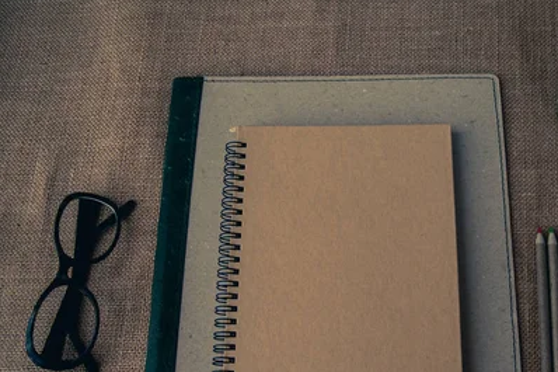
The eyeglasses length?
Answer: Roughly 0.130 meters at its longest.
